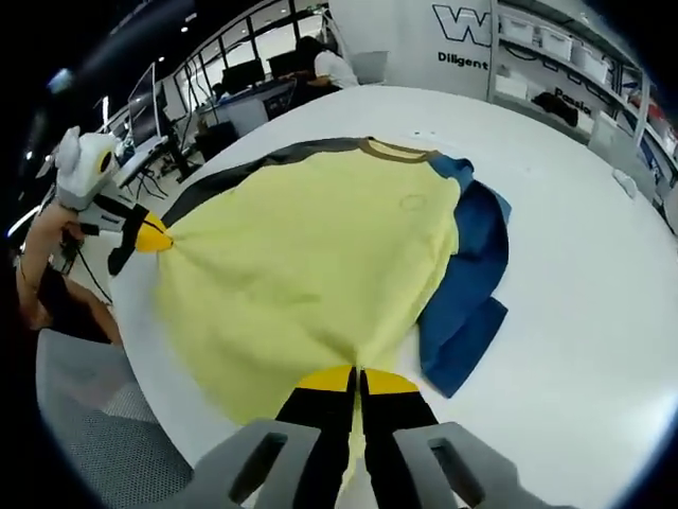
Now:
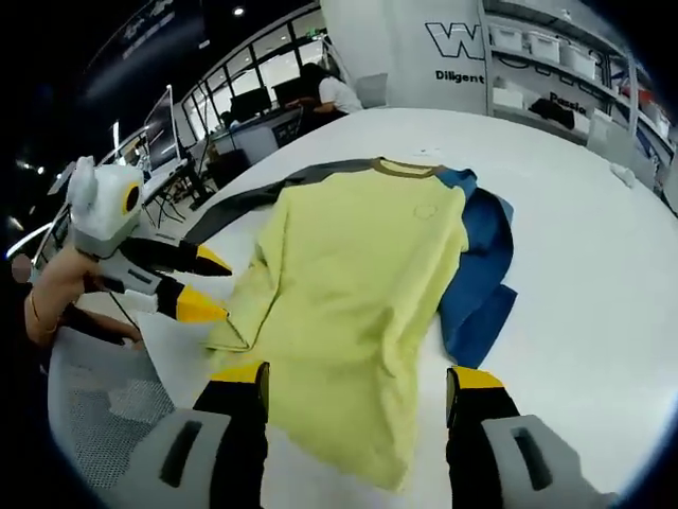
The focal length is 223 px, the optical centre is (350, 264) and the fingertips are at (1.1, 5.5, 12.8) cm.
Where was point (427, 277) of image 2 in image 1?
[407, 280]
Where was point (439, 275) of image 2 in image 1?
[421, 279]
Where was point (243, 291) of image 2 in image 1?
[209, 280]
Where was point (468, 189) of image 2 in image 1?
[464, 181]
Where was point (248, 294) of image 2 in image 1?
[214, 284]
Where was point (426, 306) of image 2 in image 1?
[403, 316]
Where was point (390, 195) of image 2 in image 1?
[375, 181]
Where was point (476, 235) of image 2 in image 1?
[467, 236]
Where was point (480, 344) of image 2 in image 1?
[460, 368]
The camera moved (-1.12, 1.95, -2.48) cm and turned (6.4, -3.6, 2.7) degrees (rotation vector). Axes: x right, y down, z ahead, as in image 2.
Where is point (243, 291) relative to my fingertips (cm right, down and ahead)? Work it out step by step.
In image 1: (209, 280)
Lens distortion: too large to triangulate
Depth by eye ≈ 23.0 cm
Right of the camera ≈ -12.1 cm
Down from the camera ≈ 3.0 cm
From the fingertips = (right, down, depth) - fingertips = (-12.1, 3.0, 23.0) - (1.1, 5.5, 12.8) = (-13.2, -2.5, 10.2) cm
Between the fingers? no
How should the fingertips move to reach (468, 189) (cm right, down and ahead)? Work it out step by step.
In image 1: (464, 181)
Lens distortion: too large to triangulate
Depth by eye ≈ 25.2 cm
Right of the camera ≈ 15.5 cm
Down from the camera ≈ -9.8 cm
From the fingertips = (right, down, depth) - fingertips = (15.5, -9.8, 25.2) - (1.1, 5.5, 12.8) = (14.4, -15.3, 12.4) cm
Between the fingers? no
